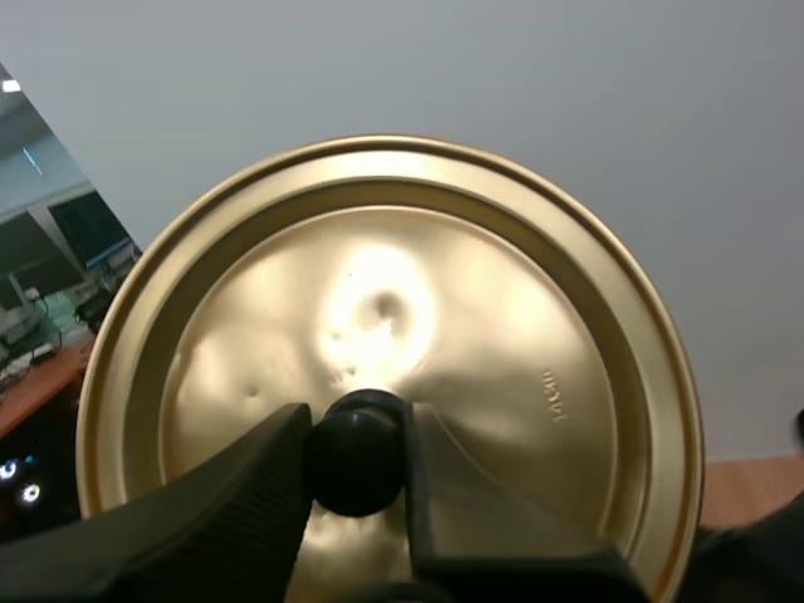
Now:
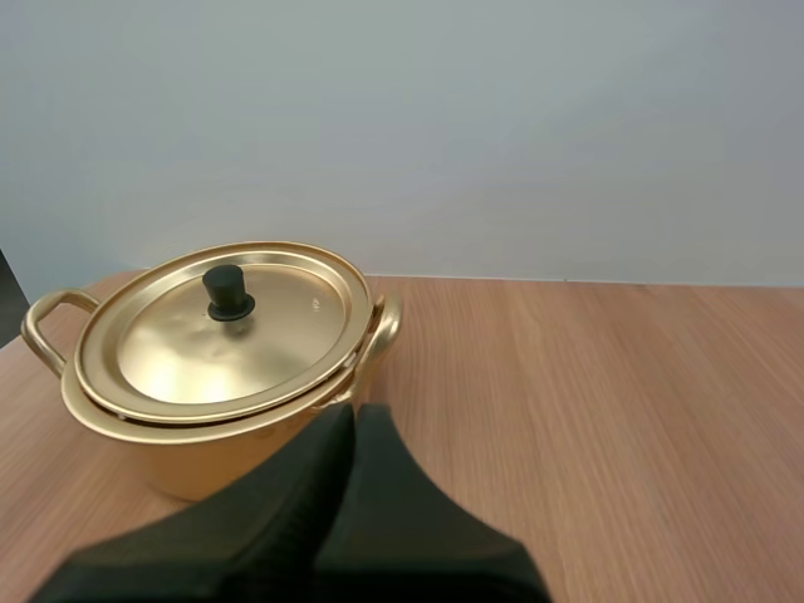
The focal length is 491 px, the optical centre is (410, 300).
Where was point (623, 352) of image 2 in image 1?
out of view
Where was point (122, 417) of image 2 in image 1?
out of view
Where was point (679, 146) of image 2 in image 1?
out of view
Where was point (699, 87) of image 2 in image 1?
out of view
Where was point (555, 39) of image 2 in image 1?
[739, 286]
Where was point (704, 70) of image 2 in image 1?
out of view
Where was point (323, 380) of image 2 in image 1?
out of view
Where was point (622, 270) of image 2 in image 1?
out of view
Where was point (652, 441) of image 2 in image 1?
out of view
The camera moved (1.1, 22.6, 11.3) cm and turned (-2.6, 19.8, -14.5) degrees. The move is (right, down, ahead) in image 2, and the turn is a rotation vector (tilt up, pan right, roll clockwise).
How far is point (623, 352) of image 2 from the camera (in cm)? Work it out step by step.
In image 1: out of view, so can't triangulate
Depth ≈ 38.5 cm
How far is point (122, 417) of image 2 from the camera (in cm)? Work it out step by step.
In image 1: out of view, so can't triangulate
Depth ≈ 22.1 cm
